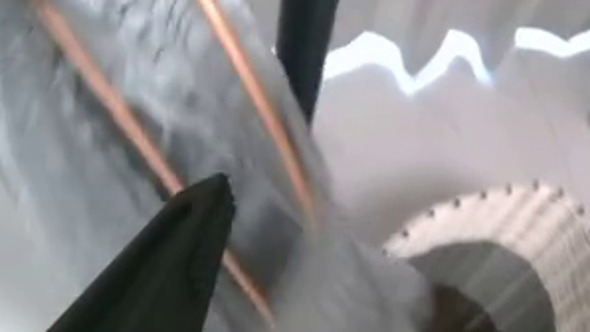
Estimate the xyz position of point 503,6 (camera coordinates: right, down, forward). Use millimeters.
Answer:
(423, -328, 1269)

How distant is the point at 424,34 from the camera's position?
129.8 centimetres

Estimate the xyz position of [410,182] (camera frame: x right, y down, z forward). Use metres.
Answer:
(0.238, 0.033, 1.305)

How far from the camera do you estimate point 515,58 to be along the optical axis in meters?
1.499

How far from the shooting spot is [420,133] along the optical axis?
4.489 feet

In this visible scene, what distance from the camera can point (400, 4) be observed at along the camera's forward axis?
1.243 meters

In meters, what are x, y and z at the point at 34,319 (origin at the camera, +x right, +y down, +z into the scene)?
(-0.411, 0.249, 1.105)

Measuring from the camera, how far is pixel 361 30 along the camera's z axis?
129.5 cm

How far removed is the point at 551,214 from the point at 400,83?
646 millimetres

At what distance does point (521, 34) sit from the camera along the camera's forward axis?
1.421 meters

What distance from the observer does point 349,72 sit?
4.588ft

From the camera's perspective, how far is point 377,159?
1.320 metres

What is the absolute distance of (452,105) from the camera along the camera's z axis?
1415 mm
